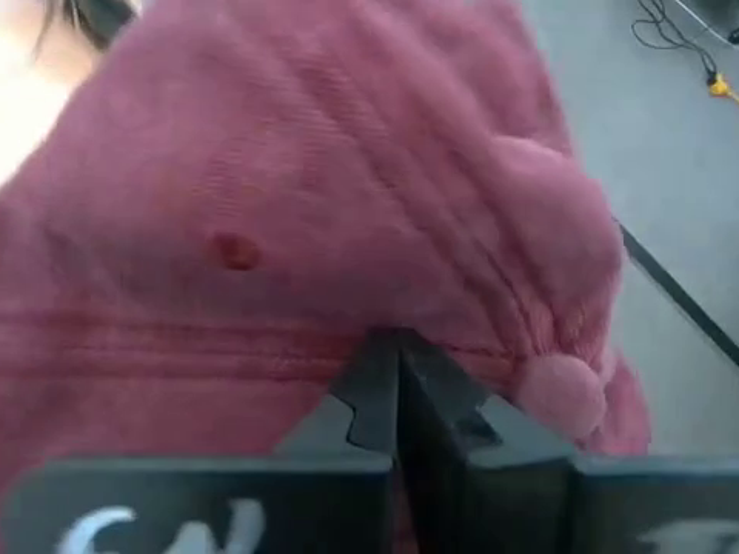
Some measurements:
Compute the depth of point (659, 65) in camera coordinates. Round it. Write numbers in words.
Answer:
Two hundred twelve centimetres.
Distance of point (239, 390) from camera < 20 centimetres? Answer yes or no.
Answer:
Yes.
which of point (143, 260) and point (735, 68) does the camera see from farther away
Answer:
Point (735, 68).
Depth estimate for point (214, 400), please. Round it. Write numbers in words.
Answer:
Eleven centimetres.
Determine whether point (339, 313) is positioned at a distance of less than 6.2 centimetres from the camera. Answer yes or no.
Answer:
No.
Report the depth value at point (203, 287). Round it. Write numbers in words.
Answer:
Ten centimetres.
